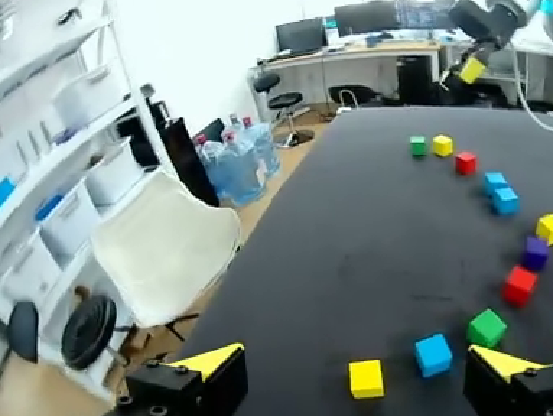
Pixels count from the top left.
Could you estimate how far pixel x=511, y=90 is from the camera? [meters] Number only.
2.1
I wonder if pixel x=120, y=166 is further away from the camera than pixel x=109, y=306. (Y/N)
Y
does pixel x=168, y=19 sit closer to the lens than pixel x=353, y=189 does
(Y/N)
N
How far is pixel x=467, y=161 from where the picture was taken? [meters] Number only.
0.5
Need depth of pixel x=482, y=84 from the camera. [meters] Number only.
2.3
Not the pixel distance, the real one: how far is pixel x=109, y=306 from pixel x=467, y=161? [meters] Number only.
1.1
